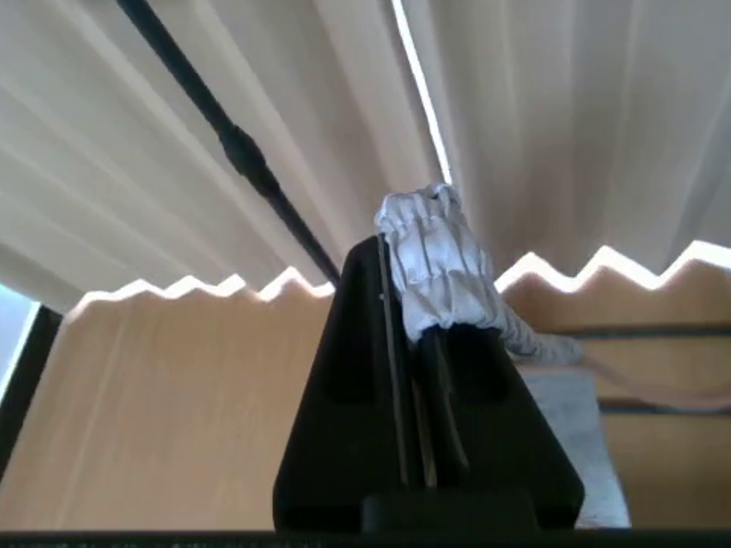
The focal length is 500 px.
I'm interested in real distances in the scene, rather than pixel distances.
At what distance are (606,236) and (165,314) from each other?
1.296m

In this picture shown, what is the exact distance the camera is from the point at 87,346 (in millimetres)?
1632

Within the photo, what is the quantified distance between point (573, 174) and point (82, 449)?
1.497m

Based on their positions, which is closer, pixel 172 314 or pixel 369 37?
pixel 369 37

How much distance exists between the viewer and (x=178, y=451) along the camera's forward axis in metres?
1.342

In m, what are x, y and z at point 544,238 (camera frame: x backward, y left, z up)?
(-1.161, -0.419, 0.083)

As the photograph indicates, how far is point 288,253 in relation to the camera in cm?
133.9

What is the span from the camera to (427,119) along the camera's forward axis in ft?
2.620

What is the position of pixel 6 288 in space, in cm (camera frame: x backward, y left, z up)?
(-158.3, 116.0, -4.7)

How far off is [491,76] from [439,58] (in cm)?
10.9

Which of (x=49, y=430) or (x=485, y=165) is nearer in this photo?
(x=485, y=165)

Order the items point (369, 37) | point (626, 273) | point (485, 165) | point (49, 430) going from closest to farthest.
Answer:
point (369, 37) → point (485, 165) → point (626, 273) → point (49, 430)

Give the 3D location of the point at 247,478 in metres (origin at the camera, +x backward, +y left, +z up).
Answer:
(-1.242, 0.296, -0.517)

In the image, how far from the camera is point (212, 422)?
4.464ft

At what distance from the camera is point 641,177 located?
0.921 metres

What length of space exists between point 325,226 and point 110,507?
967 millimetres

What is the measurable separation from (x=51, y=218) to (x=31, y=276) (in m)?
0.446

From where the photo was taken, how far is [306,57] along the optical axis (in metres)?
0.732

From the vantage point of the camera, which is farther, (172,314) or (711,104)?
(172,314)

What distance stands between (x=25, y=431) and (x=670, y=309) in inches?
73.40

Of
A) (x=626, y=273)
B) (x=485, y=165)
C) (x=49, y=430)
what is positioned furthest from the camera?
(x=49, y=430)

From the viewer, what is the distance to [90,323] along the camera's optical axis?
167.2cm

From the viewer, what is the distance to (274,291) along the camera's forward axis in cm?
149.3
